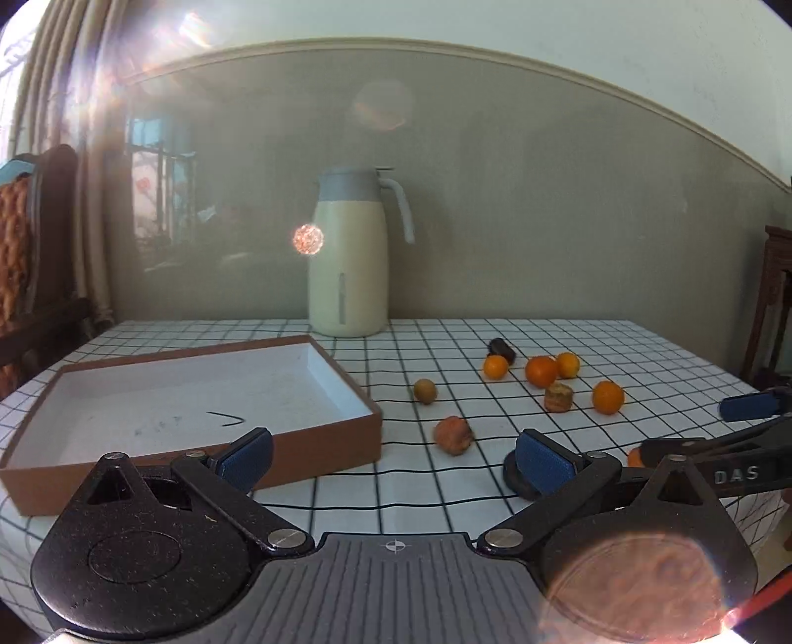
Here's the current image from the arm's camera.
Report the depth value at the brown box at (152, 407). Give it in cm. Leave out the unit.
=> 33.5
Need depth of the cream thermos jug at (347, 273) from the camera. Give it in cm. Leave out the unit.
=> 55.1
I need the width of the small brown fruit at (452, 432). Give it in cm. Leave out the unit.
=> 3.1
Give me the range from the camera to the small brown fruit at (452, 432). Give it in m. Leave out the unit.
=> 0.301
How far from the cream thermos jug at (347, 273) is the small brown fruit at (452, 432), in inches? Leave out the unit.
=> 13.0
